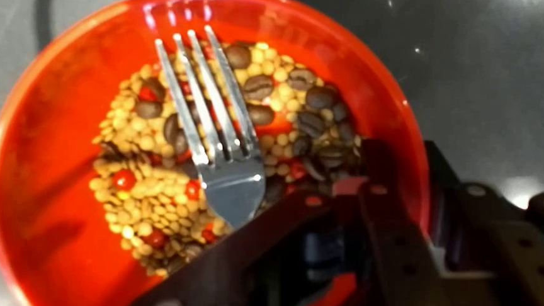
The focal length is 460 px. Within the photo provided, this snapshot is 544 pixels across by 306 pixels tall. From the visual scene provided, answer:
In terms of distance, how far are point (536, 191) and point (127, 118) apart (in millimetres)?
184

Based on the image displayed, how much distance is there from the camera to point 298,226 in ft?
0.361

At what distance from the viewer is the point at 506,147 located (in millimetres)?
200

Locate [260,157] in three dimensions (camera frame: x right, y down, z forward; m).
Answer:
(-0.004, 0.002, 0.177)

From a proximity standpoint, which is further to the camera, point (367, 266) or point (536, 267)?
point (367, 266)

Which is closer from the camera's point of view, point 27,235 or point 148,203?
point 27,235

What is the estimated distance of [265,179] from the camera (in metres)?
0.178

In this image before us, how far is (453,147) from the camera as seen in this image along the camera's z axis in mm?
200

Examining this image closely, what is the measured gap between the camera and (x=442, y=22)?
7.19 inches

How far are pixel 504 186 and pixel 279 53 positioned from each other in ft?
0.399

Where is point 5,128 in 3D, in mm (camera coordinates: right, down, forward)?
(-81, -8, 151)

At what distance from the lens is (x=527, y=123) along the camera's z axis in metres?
0.197

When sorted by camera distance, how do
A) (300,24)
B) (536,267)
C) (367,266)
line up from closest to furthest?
(536,267) < (367,266) < (300,24)

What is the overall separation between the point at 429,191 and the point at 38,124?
13.1cm

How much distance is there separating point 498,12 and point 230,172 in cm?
12.8

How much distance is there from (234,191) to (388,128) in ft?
0.203

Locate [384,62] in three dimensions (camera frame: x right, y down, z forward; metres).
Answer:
(0.047, -0.038, 0.188)

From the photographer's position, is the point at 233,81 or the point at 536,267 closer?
the point at 536,267

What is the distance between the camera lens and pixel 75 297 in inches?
6.74

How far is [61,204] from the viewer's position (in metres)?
0.176

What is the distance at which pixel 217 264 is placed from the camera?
0.323 feet

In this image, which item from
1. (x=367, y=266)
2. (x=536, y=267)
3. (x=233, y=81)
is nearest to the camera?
(x=536, y=267)

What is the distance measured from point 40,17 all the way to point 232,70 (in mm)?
74
